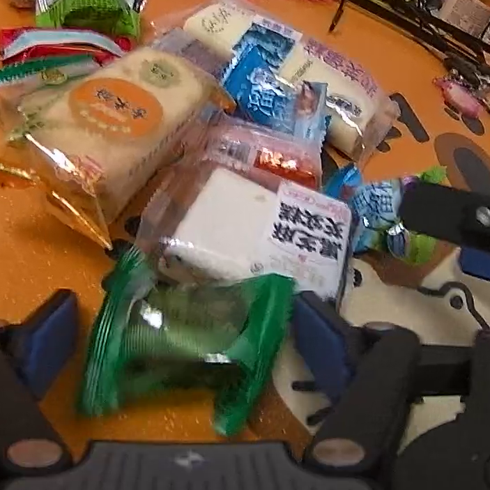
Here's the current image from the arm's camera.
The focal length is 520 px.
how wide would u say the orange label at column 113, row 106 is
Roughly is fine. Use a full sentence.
The orange label at column 113, row 106 measures 33 mm across.
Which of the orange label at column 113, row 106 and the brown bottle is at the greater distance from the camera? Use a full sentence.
Looking at the orange label at column 113, row 106 and the brown bottle, the one further back is the brown bottle.
